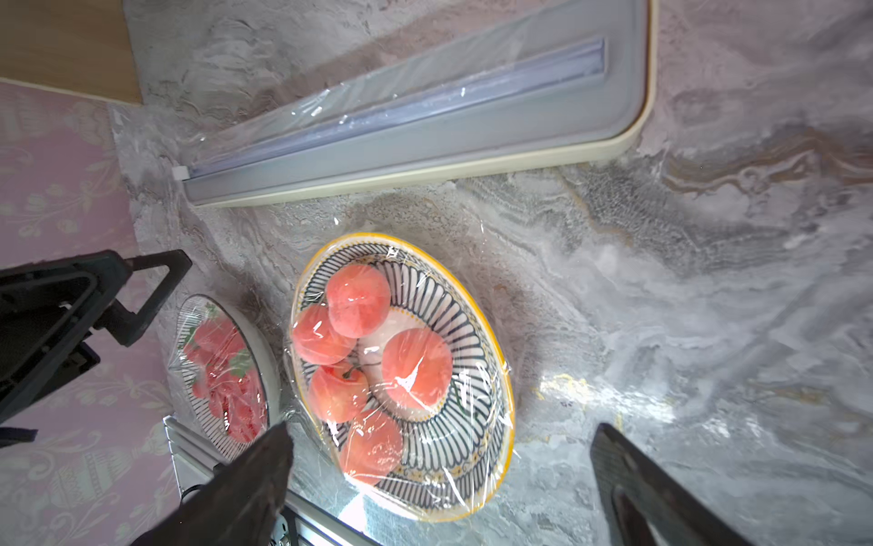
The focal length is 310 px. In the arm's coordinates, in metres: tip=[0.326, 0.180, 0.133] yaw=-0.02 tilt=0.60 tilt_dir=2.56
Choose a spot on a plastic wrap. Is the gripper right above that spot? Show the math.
Plastic wrap: at (404, 389)
Where the gripper would land: (533, 324)
Gap right in the picture ≈ -0.068 m
Gap up in the picture ≈ -0.039 m
Picture right, in the arm's axes = (cos(yaw), sin(yaw)) = (cos(-0.02), sin(-0.02)) = (1.000, -0.020)
Picture up, in the arm's axes = (-sin(yaw), cos(yaw)) = (0.020, 1.000)
Move = gap right × picture right + gap up × picture up = -0.068 × (1.000, -0.020) + (-0.039) × (0.020, 1.000) = (-0.069, -0.038) m
Target = tip + move = (0.326, 0.180) + (-0.069, -0.038) = (0.257, 0.142) m
Length of the move = √((-0.069)² + (-0.038)²) = 0.079 m
Lined up (within 0.02 m)? 0.079 ≥ 0.02, so no
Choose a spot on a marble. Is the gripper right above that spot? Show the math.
Marble: at (668, 275)
Where the gripper would land: (533, 324)
Gap right in the picture ≈ 0.067 m
Gap up in the picture ≈ 0.036 m
Picture right, in the arm's axes = (cos(yaw), sin(yaw)) = (cos(-0.02), sin(-0.02)) = (1.000, -0.020)
Picture up, in the arm's axes = (-sin(yaw), cos(yaw)) = (0.020, 1.000)
Move = gap right × picture right + gap up × picture up = 0.067 × (1.000, -0.020) + 0.036 × (0.020, 1.000) = (0.068, 0.035) m
Target = tip + move = (0.326, 0.180) + (0.068, 0.035) = (0.394, 0.215) m
Length of the move = √(0.068² + 0.035²) = 0.076 m
Lined up (within 0.02 m)? 0.076 ≥ 0.02, so no
